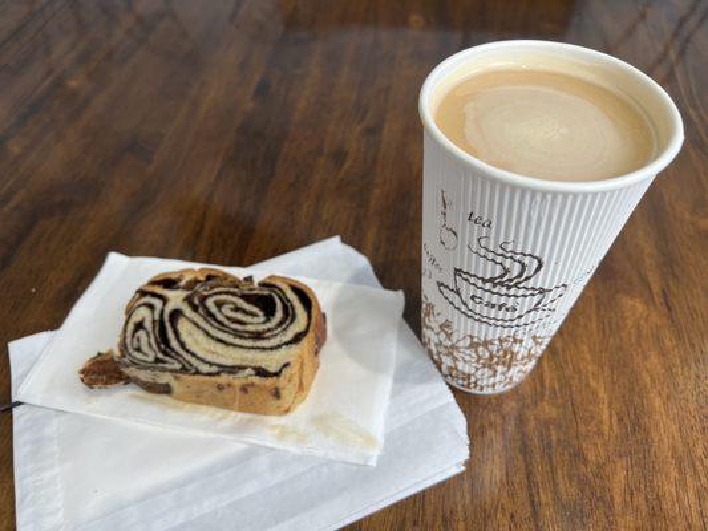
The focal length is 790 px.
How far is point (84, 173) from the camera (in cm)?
45.6
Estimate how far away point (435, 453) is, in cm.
32.7
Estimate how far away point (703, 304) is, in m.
0.380
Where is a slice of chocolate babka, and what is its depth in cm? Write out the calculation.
Position in the image: (221, 340)
Endpoints: (88, 361), (322, 343)
Span in pixels = √((322 − 88)² + (361 − 343)²) = 235 px
Actual span ≈ 10.4 cm
Distance from the camera = focal length × actual span / span in pixels = 790 × 10.4 / 235 = 35.0 cm
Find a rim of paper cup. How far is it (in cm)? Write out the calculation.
Position in the image: (535, 181)
Endpoints: (419, 98), (682, 144)
Span in pixels = √((682 − 419)² + (144 − 98)²) = 267 px
Actual span ≈ 8.9 cm
Distance from the camera = focal length × actual span / span in pixels = 790 × 8.9 / 267 = 26.3 cm
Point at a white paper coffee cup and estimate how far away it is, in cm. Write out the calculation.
Position in the image: (518, 227)
Endpoints: (454, 384), (587, 49)
Span in pixels = √((587 − 454)² + (384 − 49)²) = 360 px
Actual span ≈ 13.3 cm
Distance from the camera = focal length × actual span / span in pixels = 790 × 13.3 / 360 = 29.2 cm
